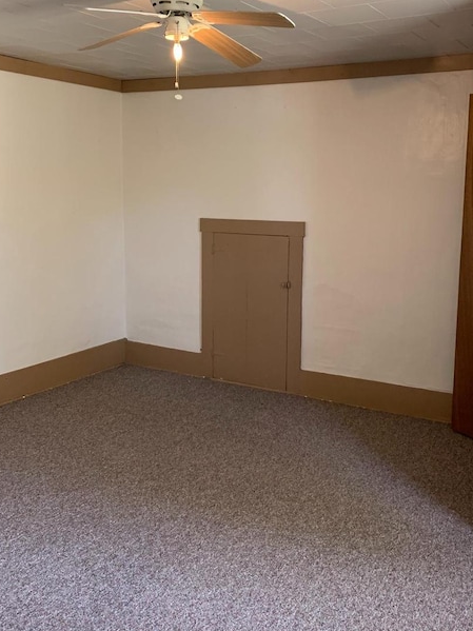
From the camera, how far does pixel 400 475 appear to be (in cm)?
362

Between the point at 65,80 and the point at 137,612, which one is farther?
the point at 65,80

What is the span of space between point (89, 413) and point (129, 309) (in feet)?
4.59

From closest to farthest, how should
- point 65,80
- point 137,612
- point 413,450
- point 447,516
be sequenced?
point 137,612
point 447,516
point 413,450
point 65,80

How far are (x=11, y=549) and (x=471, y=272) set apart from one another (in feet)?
9.83

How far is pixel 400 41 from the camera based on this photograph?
3618 millimetres

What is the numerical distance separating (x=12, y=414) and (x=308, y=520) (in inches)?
93.4

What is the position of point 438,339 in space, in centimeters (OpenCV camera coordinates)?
(139, 17, 436)

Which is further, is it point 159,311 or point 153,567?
point 159,311

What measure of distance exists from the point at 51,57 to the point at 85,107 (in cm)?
75

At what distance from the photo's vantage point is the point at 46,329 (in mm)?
5030

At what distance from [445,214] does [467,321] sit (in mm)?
742

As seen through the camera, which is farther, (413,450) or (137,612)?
(413,450)

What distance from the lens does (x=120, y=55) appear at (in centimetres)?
416

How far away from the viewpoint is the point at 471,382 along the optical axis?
4.06 metres

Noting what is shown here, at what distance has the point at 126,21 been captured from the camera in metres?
3.27

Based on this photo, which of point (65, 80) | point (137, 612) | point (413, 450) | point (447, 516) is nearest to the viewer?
point (137, 612)

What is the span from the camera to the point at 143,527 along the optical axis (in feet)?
10.1

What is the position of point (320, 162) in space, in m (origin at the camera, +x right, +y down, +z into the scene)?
(0.62, -1.12, 4.62)

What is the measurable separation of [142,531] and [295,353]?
7.24 feet

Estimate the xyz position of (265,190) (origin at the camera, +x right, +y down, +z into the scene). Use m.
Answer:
(0.23, -0.97, 4.89)

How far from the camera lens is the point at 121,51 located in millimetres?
4007

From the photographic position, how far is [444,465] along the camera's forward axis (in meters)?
3.74
